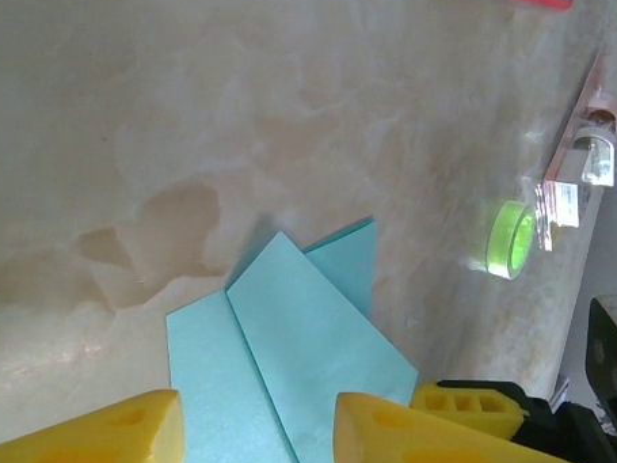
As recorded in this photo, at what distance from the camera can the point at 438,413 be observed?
243 mm

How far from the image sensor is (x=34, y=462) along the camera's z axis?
0.066 meters

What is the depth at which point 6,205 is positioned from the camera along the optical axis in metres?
0.091

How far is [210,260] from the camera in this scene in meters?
0.138

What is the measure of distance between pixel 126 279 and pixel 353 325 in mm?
106

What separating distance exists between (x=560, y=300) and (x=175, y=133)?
52.1 cm

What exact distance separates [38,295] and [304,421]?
0.378 feet

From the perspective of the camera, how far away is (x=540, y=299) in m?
0.473

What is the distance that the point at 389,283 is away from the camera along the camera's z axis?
0.227 m

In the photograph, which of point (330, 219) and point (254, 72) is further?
point (330, 219)

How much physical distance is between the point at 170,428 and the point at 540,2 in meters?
0.286

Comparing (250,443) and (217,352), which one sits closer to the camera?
(217,352)

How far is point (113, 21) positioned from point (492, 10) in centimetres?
19.9

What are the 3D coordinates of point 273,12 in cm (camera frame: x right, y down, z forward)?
(-0.9, -5.6, 13.5)

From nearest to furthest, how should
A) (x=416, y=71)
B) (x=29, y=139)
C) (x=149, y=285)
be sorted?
(x=29, y=139) → (x=149, y=285) → (x=416, y=71)

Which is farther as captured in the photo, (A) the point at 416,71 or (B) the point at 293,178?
(A) the point at 416,71

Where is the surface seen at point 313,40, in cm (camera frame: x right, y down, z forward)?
(0.1, -5.4, 15.1)

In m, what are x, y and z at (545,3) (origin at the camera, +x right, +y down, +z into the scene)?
(0.124, -0.119, 0.289)

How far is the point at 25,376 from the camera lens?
102mm

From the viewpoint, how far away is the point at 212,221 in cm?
13.5

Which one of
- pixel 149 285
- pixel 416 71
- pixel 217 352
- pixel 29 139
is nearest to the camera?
pixel 29 139

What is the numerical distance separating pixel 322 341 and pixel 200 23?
114mm

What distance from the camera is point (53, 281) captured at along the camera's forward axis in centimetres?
10.2
